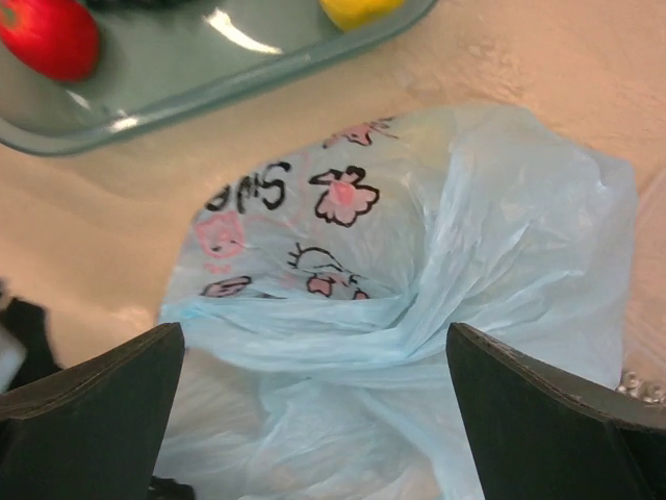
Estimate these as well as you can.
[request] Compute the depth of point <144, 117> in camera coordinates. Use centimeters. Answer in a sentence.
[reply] The camera sees point <144, 117> at a depth of 30.2 cm.
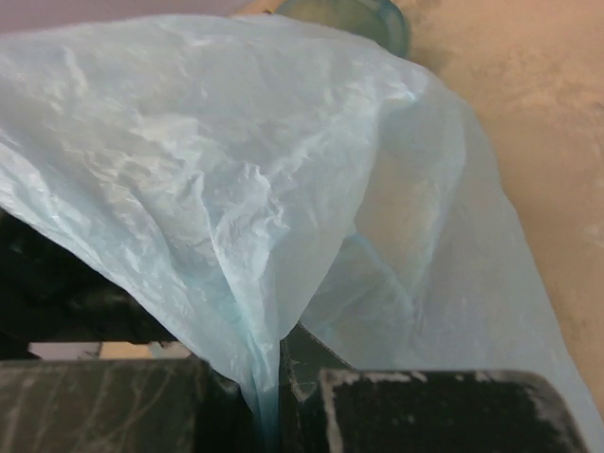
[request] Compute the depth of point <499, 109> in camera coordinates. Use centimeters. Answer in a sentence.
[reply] The camera sees point <499, 109> at a depth of 37.0 cm.
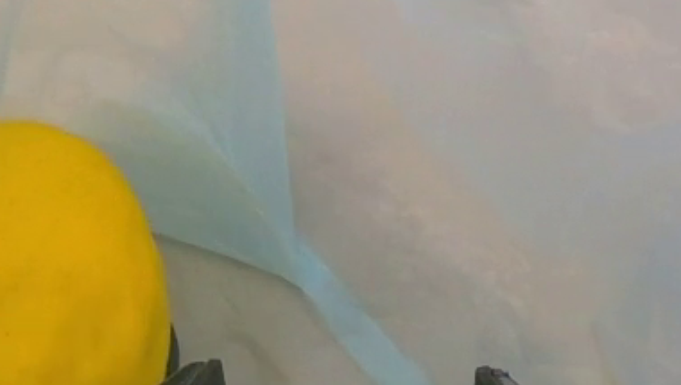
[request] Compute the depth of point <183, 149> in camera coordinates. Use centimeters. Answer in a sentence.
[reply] The camera sees point <183, 149> at a depth of 21.7 cm.
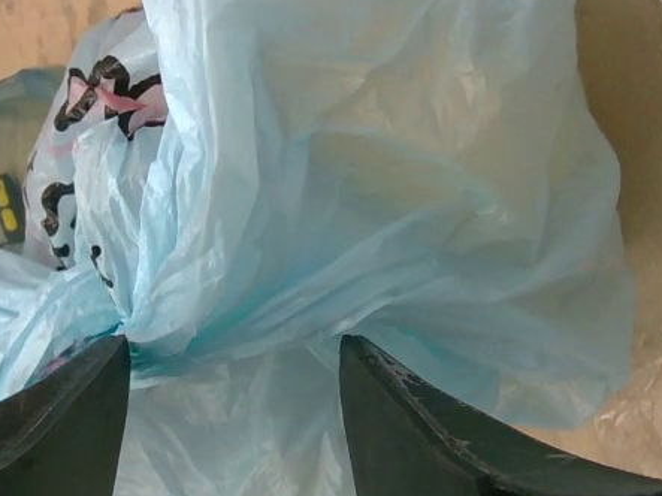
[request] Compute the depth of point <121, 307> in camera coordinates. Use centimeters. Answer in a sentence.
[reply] The camera sees point <121, 307> at a depth of 13.8 cm.
